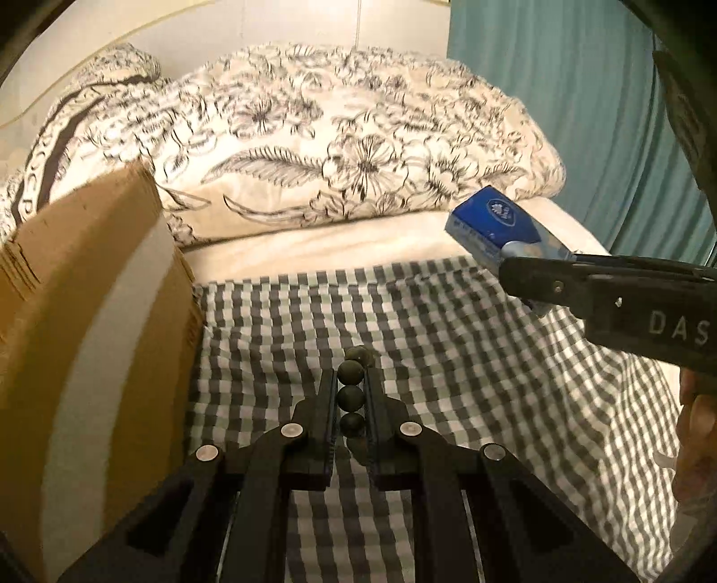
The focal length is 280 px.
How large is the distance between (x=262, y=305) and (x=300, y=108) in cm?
24.6

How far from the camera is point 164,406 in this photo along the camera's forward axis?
12.5cm

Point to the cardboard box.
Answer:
(90,314)

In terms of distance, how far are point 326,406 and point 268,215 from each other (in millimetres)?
256

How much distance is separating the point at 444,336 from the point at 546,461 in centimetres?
13.9

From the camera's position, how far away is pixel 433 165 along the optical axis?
0.308 metres

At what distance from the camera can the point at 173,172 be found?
9.25 inches

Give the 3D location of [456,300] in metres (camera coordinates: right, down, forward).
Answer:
(0.103, -0.007, 0.246)

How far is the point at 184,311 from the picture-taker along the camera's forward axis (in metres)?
0.176

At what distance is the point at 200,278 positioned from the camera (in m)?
0.271

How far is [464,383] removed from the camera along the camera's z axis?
0.641 feet

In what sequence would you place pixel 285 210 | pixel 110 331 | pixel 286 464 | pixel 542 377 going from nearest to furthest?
pixel 286 464, pixel 110 331, pixel 542 377, pixel 285 210

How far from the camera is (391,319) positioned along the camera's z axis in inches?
9.25

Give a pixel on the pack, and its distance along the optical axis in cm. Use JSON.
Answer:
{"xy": [493, 224], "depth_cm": 12.2}

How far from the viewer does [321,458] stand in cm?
6.8

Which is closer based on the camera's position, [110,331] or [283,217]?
[110,331]

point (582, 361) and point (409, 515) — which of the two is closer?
point (409, 515)

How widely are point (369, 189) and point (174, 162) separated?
0.753 feet

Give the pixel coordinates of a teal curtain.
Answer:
[560, 90]

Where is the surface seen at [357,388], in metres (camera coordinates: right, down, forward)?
(0.005, 0.036, 0.120)

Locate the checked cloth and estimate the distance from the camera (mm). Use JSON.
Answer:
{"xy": [448, 350], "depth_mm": 214}

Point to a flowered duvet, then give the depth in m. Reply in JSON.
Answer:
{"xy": [336, 148], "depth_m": 0.280}
